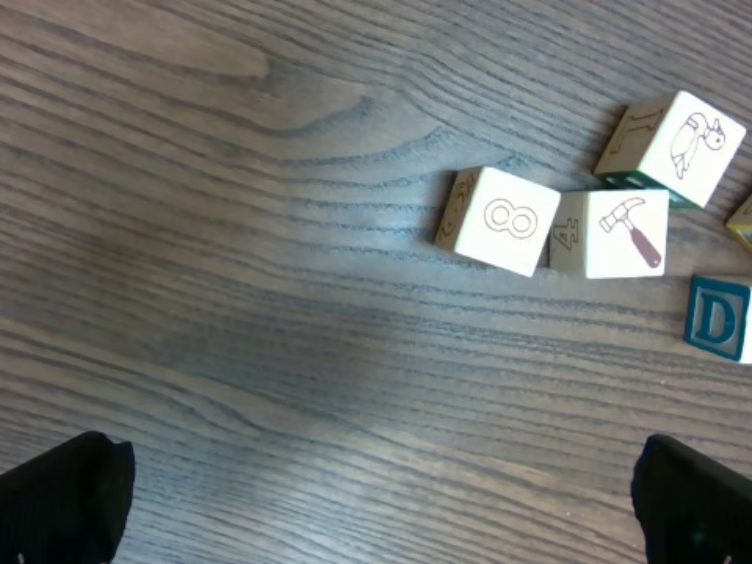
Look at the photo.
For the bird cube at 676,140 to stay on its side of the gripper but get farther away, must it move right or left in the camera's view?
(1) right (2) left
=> (1)
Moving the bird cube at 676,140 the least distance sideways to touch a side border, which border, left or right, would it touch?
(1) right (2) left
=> (1)
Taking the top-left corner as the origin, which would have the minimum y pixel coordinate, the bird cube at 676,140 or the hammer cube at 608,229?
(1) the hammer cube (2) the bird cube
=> (2)
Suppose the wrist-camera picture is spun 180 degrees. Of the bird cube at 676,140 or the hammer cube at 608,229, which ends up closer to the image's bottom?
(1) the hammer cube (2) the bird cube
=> (2)
